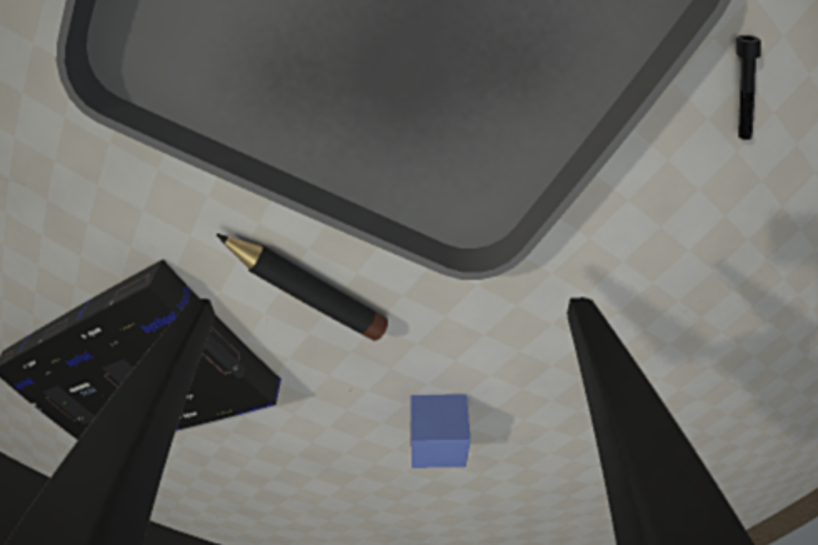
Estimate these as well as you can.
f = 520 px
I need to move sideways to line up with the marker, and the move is 5.5 centimetres to the left.
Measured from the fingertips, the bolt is 20.3 centimetres away.
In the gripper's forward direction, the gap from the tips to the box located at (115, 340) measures 11.0 centimetres.
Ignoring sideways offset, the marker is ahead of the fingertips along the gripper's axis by 12.3 centimetres.
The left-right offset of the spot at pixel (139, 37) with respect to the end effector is 11.6 centimetres to the left.
